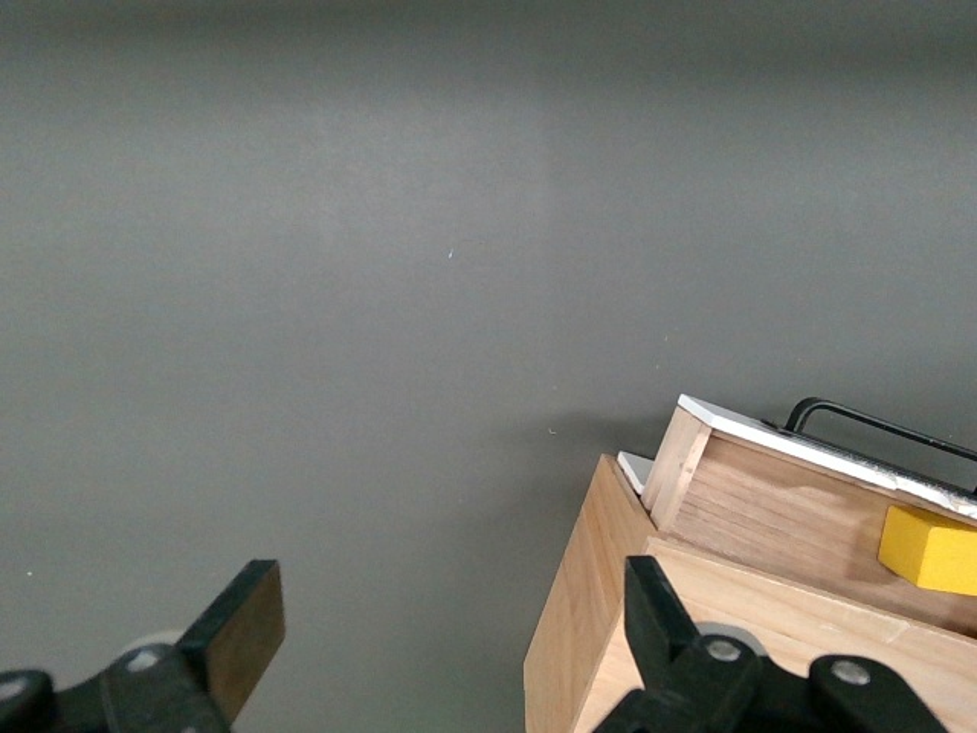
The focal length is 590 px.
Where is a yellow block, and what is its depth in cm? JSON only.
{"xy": [931, 548], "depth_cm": 42.2}
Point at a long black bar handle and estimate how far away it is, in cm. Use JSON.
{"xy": [809, 405], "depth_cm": 58.5}
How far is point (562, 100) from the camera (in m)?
0.551
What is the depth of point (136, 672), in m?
0.102
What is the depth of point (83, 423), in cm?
61.7
